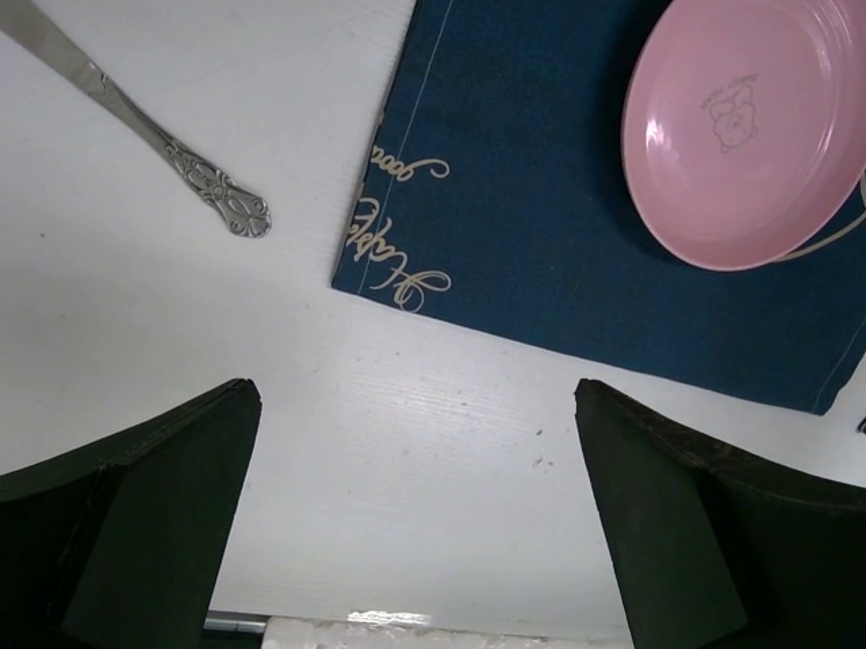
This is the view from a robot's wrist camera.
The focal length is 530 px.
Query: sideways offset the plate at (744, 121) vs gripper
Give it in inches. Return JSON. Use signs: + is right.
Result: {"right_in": 8.5}
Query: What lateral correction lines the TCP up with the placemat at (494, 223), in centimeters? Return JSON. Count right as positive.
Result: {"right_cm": 4.4}
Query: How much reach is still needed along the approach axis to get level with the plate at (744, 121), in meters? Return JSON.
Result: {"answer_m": 0.255}
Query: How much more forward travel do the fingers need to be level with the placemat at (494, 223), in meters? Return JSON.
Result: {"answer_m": 0.190}
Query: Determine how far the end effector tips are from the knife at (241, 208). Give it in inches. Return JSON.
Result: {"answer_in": 8.3}
